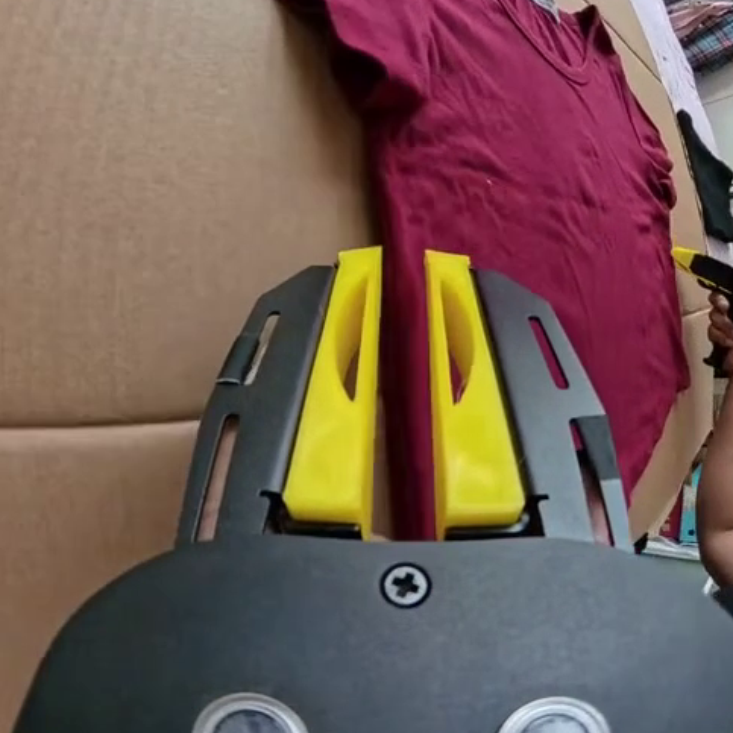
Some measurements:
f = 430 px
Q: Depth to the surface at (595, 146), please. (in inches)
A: ~16.2 in.
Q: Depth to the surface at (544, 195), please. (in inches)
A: ~13.1 in.
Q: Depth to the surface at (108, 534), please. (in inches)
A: ~6.2 in.
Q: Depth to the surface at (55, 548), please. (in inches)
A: ~5.6 in.
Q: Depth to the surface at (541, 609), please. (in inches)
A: ~2.0 in.
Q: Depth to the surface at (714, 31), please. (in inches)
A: ~53.0 in.
